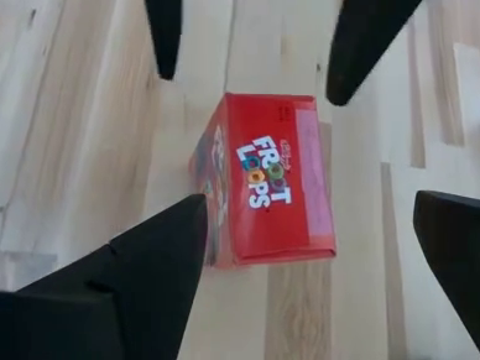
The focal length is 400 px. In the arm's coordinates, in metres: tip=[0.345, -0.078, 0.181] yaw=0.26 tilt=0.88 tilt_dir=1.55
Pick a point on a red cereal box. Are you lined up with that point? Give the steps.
Red cereal box: pixel (257, 171)
Going straight down, the gripper lands at: (256, 252)
Offset right in the image ≈ -0.001 m
Offset up in the image ≈ 0.031 m
Image right, in the arm's axes = (cos(yaw), sin(yaw)) = (cos(0.26), sin(0.26)) = (0.966, 0.257)
Image up, in the arm's axes = (-sin(yaw), cos(yaw)) = (-0.257, 0.966)
Move = offset right * image right + offset up * image up = -0.001 * (0.966, 0.257) + 0.031 * (-0.257, 0.966) = (-0.009, 0.030) m
New position = tip + move = (0.345, -0.078) + (-0.009, 0.030) = (0.336, -0.048) m
Length of the move = sqrt((-0.009)^2 + 0.030^2) = 0.031 m
Lined up (within 0.02 m)? 0.031 >= 0.02, so no
